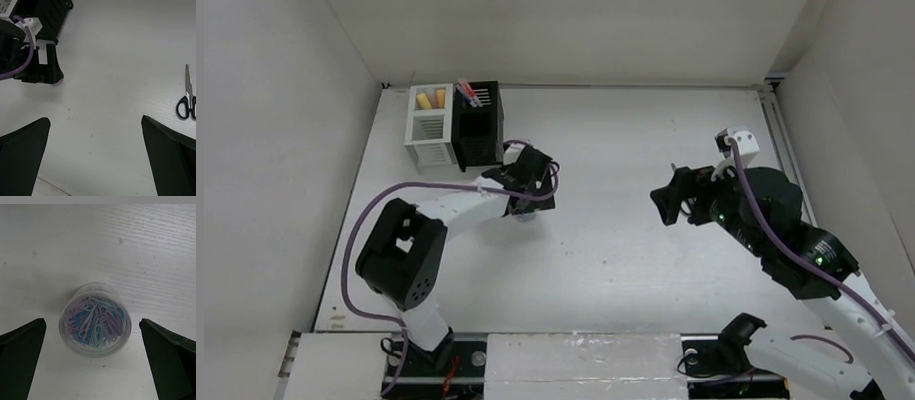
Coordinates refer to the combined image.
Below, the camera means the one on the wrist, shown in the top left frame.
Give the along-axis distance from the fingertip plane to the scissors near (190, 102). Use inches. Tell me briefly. The along-axis distance from the fingertips to the scissors near (190, 102) works out to 6.8 inches.
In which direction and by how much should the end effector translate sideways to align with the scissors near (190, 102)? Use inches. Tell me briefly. Relative to the jaws, the side-to-side position of the scissors near (190, 102) is 9.2 inches right.
